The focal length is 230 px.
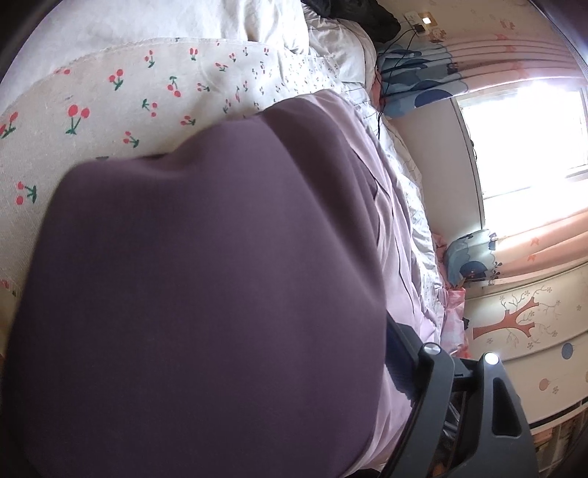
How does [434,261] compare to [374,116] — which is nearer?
[374,116]

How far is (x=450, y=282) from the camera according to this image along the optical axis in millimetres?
1193

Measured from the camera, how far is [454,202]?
3.573 ft

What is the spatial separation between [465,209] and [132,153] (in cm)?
151.4

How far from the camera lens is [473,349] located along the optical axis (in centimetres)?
119.2

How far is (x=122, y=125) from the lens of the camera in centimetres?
8.3

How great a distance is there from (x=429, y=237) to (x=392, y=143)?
0.48 m

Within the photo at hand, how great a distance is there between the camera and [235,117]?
0.17 meters

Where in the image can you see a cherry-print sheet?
(121, 99)

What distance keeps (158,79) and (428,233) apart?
1120mm

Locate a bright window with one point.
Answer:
(525,139)

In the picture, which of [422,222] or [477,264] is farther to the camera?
[477,264]

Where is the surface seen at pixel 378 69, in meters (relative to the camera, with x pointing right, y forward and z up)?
(0.361, 0.706, 0.758)

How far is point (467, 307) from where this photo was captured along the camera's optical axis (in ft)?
4.79

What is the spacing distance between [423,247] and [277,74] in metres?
0.94

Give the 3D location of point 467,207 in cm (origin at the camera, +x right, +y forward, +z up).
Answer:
(104.9, 106.8, 23.2)

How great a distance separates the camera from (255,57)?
8.03 inches

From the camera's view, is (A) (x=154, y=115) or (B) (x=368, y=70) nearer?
(A) (x=154, y=115)

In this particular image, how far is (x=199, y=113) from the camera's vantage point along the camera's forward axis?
133 mm
